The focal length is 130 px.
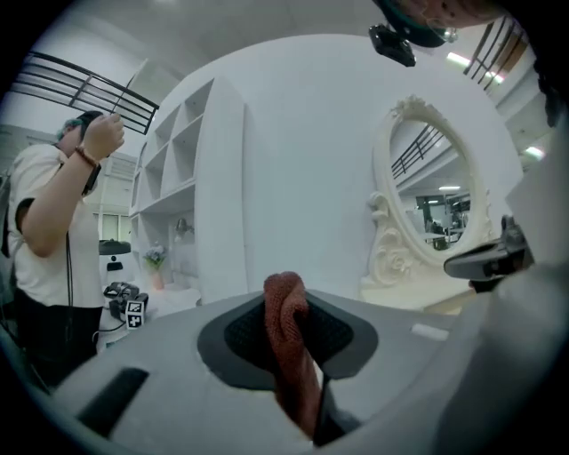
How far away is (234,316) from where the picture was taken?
6.2cm

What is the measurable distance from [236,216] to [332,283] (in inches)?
19.24

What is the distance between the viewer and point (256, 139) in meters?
0.613

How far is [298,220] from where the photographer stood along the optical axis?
21.02 inches

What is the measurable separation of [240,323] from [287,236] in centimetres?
48.3

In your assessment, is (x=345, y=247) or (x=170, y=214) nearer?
(x=345, y=247)

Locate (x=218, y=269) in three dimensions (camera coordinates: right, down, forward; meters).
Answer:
(-0.243, 0.163, 0.445)

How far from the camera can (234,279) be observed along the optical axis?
1.691 ft

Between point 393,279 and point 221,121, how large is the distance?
94.4 centimetres

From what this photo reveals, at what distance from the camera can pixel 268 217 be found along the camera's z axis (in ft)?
1.889

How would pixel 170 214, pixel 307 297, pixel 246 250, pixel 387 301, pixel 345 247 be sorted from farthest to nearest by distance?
pixel 170 214
pixel 246 250
pixel 345 247
pixel 387 301
pixel 307 297

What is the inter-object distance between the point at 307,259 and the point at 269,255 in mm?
161

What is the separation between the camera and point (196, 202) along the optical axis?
15.24 inches

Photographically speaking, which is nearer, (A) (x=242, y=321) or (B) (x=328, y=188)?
(A) (x=242, y=321)

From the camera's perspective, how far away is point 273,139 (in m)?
0.581

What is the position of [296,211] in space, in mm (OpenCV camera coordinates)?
(46, -53, 537)

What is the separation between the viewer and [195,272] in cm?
70.6

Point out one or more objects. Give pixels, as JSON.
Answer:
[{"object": "person", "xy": [49, 241]}, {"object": "cloth", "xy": [292, 365]}]
